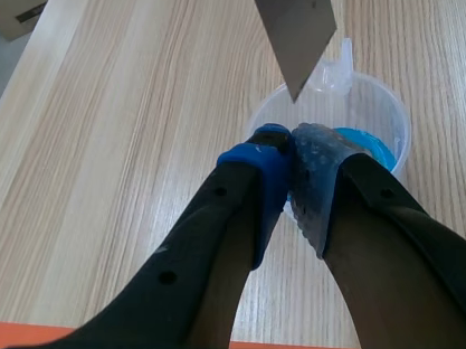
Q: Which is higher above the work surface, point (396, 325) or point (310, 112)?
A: Point (396, 325)
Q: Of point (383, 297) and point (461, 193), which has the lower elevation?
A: Point (461, 193)
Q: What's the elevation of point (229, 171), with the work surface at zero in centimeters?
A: 20.9 centimetres
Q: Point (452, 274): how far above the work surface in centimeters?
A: 21.8 centimetres
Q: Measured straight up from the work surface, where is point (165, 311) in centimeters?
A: 23.3 centimetres
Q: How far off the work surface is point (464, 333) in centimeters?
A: 21.9 centimetres
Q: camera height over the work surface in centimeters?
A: 29.1 centimetres
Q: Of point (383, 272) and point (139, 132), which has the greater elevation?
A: Point (383, 272)
